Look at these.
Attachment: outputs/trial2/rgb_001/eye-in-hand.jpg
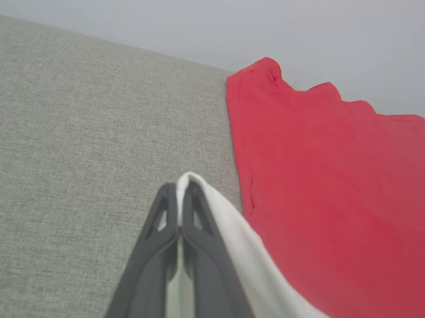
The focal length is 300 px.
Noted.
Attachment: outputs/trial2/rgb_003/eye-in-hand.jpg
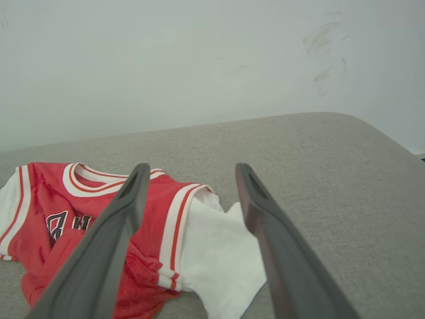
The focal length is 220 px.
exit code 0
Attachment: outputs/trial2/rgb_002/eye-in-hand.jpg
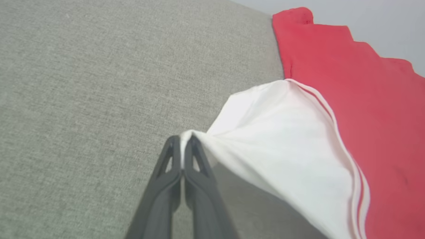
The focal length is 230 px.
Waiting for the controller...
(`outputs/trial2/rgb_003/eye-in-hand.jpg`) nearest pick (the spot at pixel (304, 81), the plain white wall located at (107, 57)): The plain white wall located at (107, 57)
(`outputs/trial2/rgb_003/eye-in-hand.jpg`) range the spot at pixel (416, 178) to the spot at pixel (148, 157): 37.0cm
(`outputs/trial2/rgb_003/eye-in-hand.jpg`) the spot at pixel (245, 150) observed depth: 35.0cm
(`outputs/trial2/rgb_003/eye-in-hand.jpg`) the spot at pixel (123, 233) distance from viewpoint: 7.1cm
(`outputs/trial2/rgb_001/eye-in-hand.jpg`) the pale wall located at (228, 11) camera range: 50.8cm
